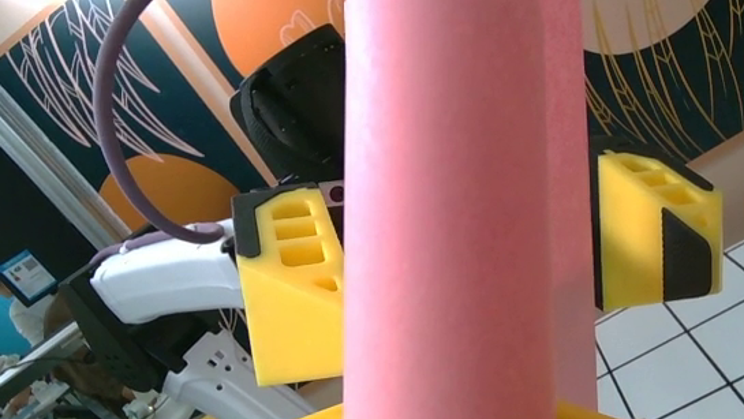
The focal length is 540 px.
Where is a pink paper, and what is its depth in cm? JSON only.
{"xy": [451, 410], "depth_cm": 4.8}
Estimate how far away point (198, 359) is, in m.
0.458
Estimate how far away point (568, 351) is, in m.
0.142
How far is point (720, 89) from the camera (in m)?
0.687
